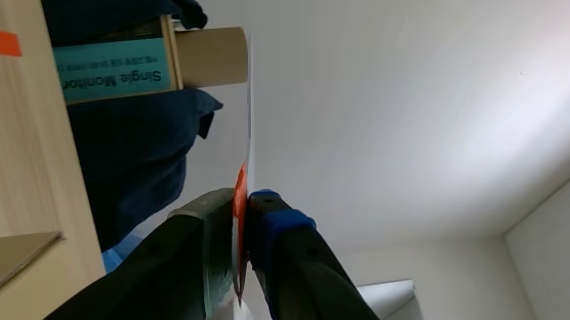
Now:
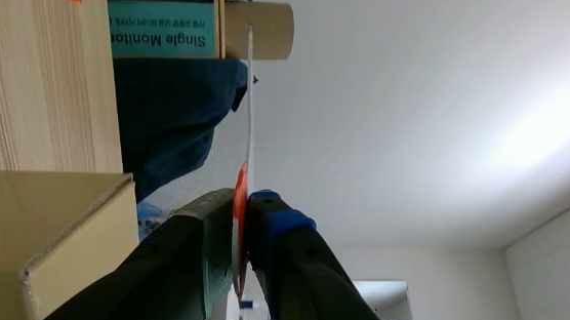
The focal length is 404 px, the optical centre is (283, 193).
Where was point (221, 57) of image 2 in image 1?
[179, 88]
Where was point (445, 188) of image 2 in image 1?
[435, 182]
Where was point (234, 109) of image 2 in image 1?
[203, 136]
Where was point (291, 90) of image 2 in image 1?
[266, 107]
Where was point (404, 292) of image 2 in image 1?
[412, 291]
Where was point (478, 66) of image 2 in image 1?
[446, 59]
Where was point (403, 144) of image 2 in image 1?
[386, 145]
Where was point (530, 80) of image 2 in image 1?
[500, 66]
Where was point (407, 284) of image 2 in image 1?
[414, 283]
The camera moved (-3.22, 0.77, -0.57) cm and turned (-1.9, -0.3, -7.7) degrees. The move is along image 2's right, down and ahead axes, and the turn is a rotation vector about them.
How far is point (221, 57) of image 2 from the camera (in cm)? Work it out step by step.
In image 1: (179, 88)
Lens distortion: small
Without the rotation = (179, 88) rotated by (1.9, 0.3, 7.7) degrees = (196, 61)
Parallax in x = 196 - 221 = -25 px
Pixels from centre = 196 - 283 = -87 px
Depth = (focal length * move right - pixels from centre * move ahead) / parallax = (404 * (-3.22) - (-87) * (-0.57)) / (-25) = (-1300.88 - 49.59) / (-25) = -1350.47 / (-25) = 54.0 cm
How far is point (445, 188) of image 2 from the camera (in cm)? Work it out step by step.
In image 1: (435, 182)
Lens distortion: small
Without the rotation = (435, 182) rotated by (1.9, 0.3, 7.7) degrees = (439, 189)
Parallax in x = 439 - 445 = -6 px, too small to triangulate
Estimated depth ≈ 182.3 cm
